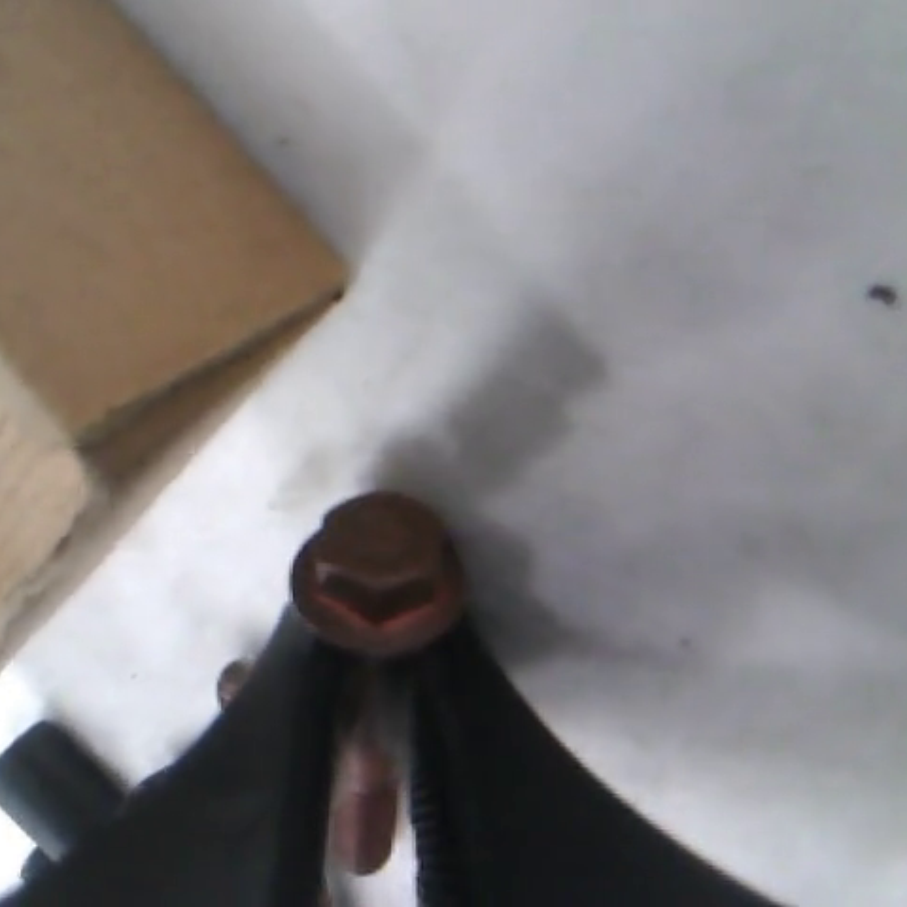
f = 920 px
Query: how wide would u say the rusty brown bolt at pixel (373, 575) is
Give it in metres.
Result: 0.019 metres
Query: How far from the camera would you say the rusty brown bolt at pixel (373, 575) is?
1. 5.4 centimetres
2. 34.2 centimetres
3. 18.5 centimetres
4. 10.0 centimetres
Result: 4.
